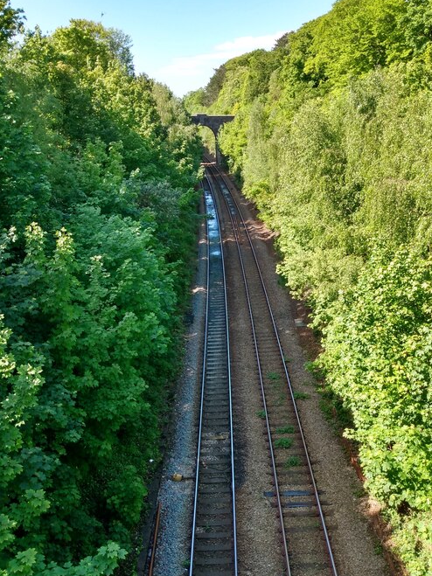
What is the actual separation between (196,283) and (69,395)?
66.7ft

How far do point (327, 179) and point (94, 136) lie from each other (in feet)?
45.6

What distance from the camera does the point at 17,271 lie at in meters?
10.4

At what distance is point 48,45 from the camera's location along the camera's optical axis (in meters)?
26.9

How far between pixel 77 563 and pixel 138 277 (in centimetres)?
743

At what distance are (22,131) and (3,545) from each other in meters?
10.8

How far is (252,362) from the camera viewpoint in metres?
20.0

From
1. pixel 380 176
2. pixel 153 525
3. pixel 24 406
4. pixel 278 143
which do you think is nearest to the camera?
pixel 24 406

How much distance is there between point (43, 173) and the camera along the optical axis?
47.0 feet

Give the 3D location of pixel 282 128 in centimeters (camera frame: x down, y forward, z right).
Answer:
(-1144, 3408, 482)

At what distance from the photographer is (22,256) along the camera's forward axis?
12.3 meters

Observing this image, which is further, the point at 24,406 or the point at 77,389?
the point at 77,389

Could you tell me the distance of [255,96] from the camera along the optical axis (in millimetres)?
63183

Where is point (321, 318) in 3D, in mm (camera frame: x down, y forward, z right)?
(1139, 17296, 3902)

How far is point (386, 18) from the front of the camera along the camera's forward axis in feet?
93.8

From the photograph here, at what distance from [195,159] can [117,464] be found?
4577 centimetres

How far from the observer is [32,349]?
28.5ft

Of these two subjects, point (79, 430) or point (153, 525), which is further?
point (153, 525)

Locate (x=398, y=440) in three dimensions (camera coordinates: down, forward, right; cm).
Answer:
(321, 976, 385)

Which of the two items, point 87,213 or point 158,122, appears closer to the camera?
point 87,213

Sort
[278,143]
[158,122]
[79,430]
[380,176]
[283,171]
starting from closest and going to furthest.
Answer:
[79,430] < [380,176] < [283,171] < [278,143] < [158,122]

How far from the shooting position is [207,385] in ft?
61.0

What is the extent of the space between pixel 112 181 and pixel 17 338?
11.8 m
